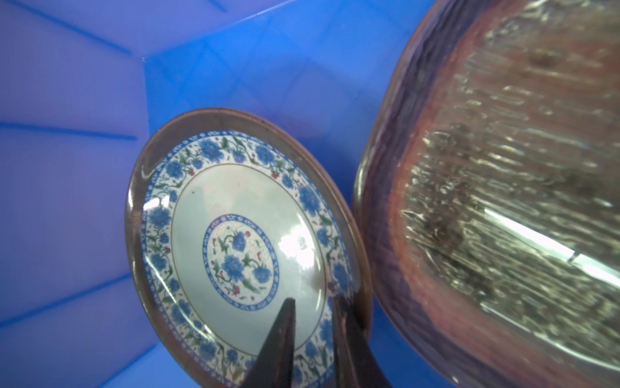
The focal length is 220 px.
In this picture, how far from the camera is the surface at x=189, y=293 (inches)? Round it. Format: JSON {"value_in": 5}
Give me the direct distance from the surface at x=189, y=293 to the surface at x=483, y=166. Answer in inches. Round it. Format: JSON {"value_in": 7}
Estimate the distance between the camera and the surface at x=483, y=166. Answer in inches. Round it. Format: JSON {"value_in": 3}
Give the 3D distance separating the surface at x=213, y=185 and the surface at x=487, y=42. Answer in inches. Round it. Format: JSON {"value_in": 5}
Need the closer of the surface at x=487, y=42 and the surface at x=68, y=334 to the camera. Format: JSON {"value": "surface at x=487, y=42"}
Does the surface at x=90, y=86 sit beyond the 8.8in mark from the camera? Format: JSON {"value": false}
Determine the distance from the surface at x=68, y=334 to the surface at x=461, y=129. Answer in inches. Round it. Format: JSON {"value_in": 10}
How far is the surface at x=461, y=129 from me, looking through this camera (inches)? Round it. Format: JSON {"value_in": 3}
